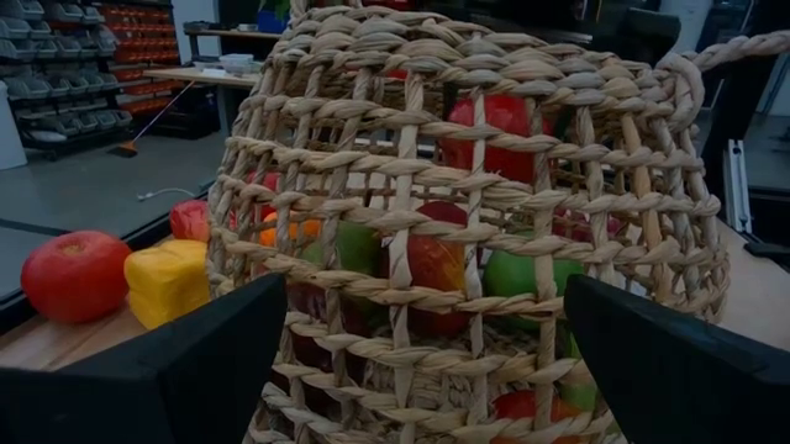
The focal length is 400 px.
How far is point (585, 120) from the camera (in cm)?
12.5
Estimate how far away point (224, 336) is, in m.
0.073
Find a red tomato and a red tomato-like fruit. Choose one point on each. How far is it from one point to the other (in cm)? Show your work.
Red tomato: pixel (190, 211), depth ≈ 42.2 cm
Red tomato-like fruit: pixel (75, 287), depth ≈ 31.4 cm
Gap in the image plane ≈ 7.4 cm
Depth gap = 42.2 - 31.4 = 10.8 cm
Straight-line distance = sqrt(gap in the image plane^2 + depth gap^2) = sqrt(7.4^2 + 10.8^2) = 13.1 cm
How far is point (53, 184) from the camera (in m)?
2.929
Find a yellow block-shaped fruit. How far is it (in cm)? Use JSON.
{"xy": [166, 267], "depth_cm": 30.5}
